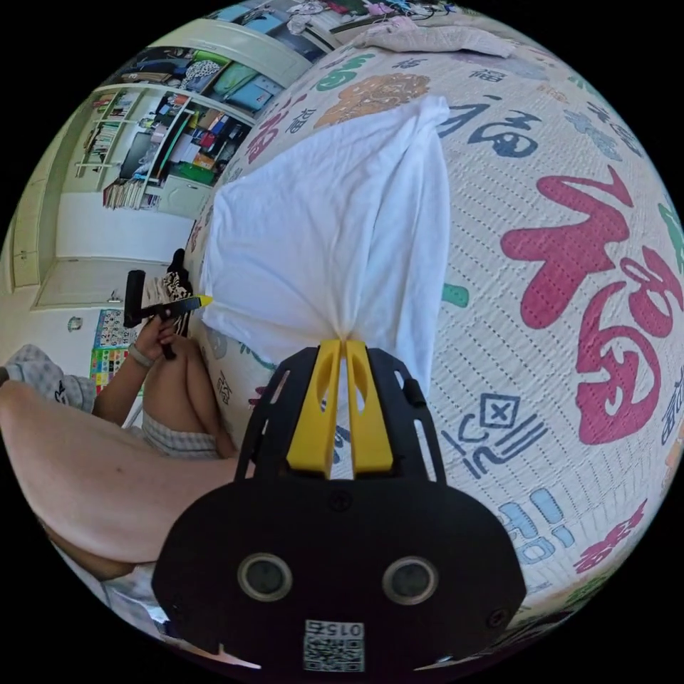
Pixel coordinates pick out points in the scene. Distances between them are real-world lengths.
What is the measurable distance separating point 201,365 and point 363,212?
44.7 cm

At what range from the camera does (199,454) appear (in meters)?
0.291

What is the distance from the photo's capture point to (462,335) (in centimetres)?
11.1

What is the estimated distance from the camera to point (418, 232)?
4.82 inches

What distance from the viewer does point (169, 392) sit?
30.8 cm

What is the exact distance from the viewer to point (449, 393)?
0.117 metres

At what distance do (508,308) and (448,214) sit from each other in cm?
7.3

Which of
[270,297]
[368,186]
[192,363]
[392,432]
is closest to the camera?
[392,432]

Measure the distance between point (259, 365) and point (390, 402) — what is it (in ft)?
0.763

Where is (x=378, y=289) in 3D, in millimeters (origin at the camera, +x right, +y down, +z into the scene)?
(26, -42, 144)

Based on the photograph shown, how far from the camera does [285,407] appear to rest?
0.076 m

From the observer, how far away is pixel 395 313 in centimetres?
13.7

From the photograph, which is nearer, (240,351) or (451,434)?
(451,434)

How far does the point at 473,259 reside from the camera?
103 millimetres

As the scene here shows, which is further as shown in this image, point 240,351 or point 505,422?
point 240,351

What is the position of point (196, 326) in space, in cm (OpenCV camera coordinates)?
(-36.5, -4.9, 41.6)

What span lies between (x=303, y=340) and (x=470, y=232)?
0.164 meters

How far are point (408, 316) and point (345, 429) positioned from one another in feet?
0.371

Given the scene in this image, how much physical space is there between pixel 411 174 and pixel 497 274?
0.102m

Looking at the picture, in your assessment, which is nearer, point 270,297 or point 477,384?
point 477,384

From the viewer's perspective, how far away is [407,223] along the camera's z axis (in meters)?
0.127

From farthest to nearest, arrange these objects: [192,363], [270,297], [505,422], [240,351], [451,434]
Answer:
[192,363] > [240,351] > [270,297] > [451,434] > [505,422]

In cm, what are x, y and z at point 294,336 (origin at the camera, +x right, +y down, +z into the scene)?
(-4.9, -1.0, 19.5)
